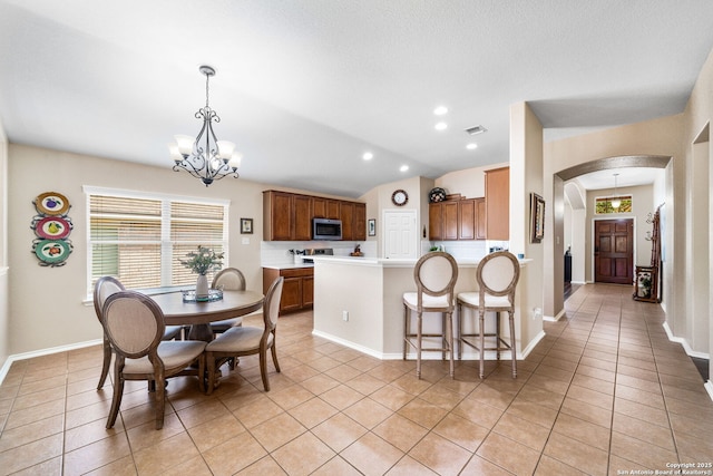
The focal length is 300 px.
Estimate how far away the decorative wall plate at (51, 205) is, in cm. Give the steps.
Endpoints: (32, 203), (70, 203)
Actual size: about 42.9 cm
Apparent size = 70 - 32 = 38 px
Distance = focal length * actual size / apparent size = 300 * 42.9 / 38 = 338.7 cm
